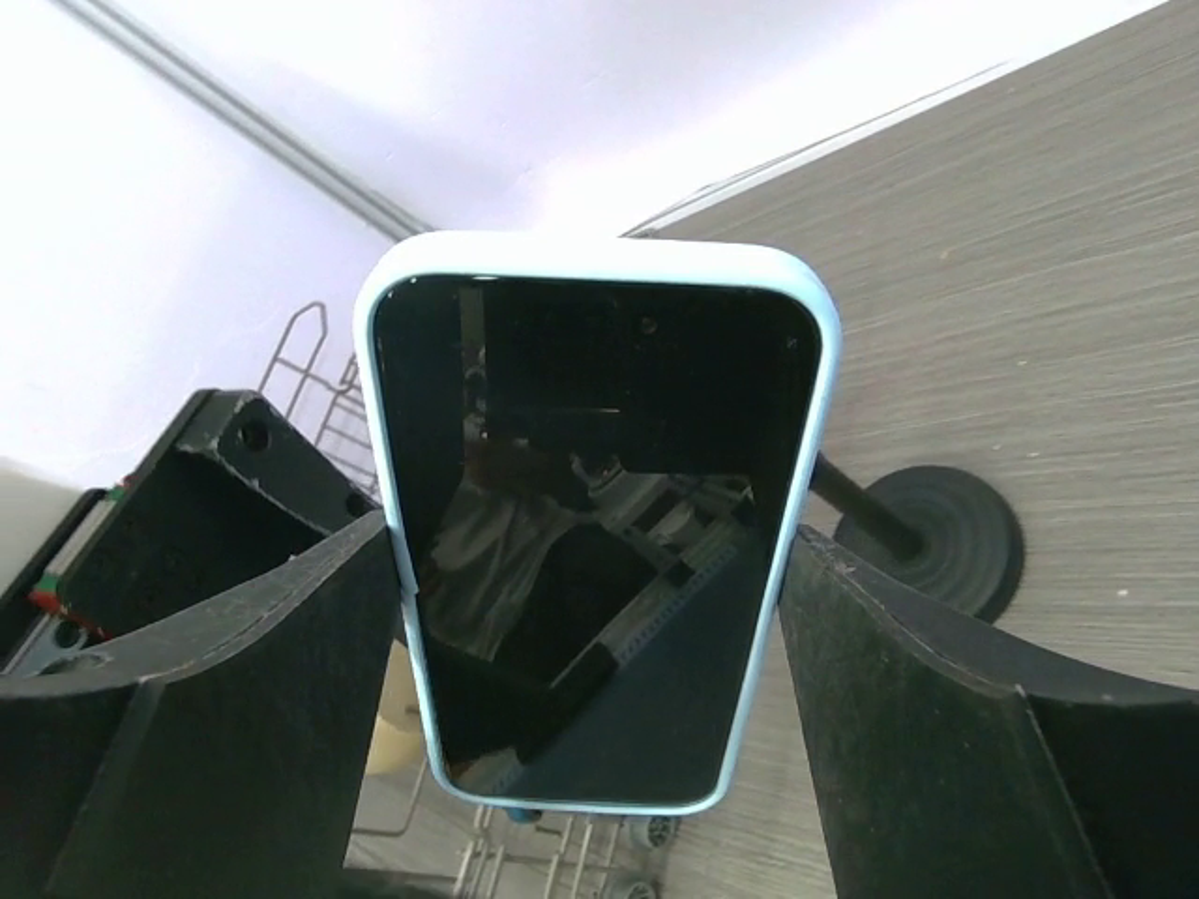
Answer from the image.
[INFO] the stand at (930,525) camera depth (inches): 16.7
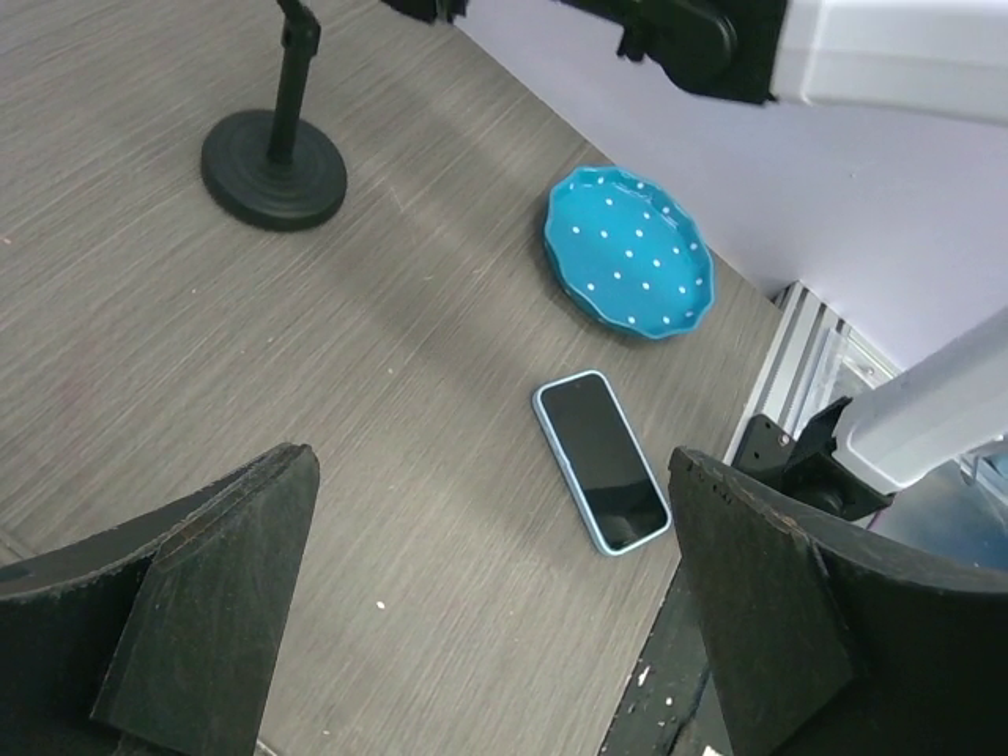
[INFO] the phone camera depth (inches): 20.5
